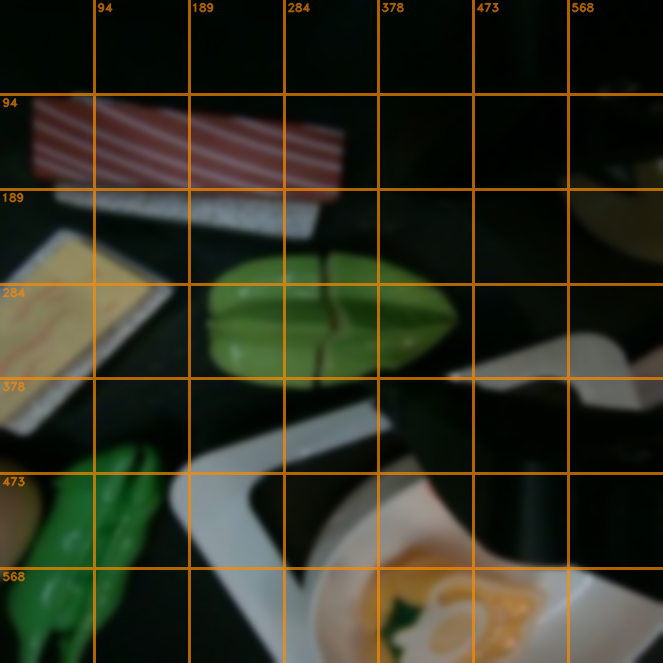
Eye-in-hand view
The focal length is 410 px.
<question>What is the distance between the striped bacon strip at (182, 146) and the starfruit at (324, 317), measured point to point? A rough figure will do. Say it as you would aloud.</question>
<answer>Sixty-seven millimetres.</answer>
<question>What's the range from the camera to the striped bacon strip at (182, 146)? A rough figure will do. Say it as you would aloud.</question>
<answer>One hundred thirty-four millimetres.</answer>
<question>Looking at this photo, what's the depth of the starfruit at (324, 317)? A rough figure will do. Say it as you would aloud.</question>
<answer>One hundred forty-one millimetres.</answer>
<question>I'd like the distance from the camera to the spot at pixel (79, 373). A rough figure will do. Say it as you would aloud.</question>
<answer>One hundred forty-six millimetres.</answer>
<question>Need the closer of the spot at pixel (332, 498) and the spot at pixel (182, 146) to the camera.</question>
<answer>The spot at pixel (182, 146).</answer>
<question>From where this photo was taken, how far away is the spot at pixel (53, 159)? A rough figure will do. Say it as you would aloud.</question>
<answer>One hundred thirty millimetres.</answer>
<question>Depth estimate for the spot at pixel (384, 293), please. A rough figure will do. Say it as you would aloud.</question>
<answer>One hundred fifty millimetres.</answer>
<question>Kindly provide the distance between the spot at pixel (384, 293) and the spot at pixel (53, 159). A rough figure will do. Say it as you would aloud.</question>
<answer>Ninety-four millimetres.</answer>
